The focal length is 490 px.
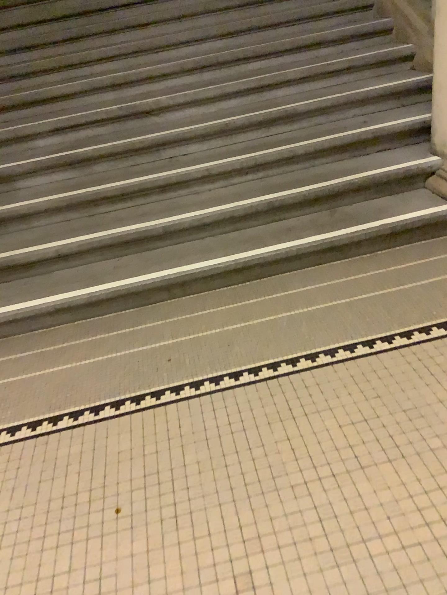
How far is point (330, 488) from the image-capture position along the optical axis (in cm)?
146

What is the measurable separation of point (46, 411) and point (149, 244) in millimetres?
1113

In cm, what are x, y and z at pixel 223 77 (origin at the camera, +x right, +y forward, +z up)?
(1, 351, 152)

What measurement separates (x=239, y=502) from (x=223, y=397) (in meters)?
0.47

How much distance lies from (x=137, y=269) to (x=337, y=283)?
1.03 meters

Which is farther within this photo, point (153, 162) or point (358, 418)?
point (153, 162)

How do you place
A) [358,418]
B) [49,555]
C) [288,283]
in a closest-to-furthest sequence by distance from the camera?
[49,555]
[358,418]
[288,283]

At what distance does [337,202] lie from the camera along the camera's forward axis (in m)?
2.80

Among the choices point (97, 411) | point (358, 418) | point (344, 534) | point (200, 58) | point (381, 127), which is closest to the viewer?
point (344, 534)

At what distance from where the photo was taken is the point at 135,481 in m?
1.60

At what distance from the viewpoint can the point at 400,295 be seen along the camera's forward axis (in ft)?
7.40

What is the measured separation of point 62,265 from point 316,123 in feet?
5.89

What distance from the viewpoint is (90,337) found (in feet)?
7.89

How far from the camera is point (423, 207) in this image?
266cm

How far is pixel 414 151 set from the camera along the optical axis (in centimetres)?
287

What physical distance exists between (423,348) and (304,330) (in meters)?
0.49

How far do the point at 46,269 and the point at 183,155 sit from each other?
1.09 metres

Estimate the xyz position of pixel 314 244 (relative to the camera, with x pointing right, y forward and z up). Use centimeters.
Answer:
(48, 258, 25)

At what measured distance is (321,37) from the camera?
3.57m

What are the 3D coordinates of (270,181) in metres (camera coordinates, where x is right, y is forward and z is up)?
(0.28, 2.89, 0.64)

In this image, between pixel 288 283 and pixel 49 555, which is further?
pixel 288 283

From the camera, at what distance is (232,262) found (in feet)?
8.36

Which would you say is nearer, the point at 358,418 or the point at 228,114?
the point at 358,418
